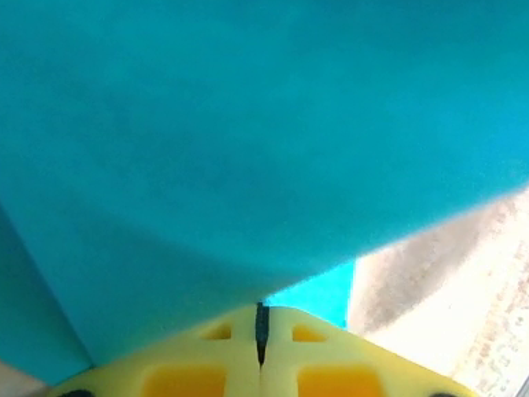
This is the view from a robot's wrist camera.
Question: How far left/right, up/down and in/out from the fingertips is the teal paper at (165,154)? No need to be exact.
Answer: You'd move 1 centimeter left, 4 centimeters up and 1 centimeter back.

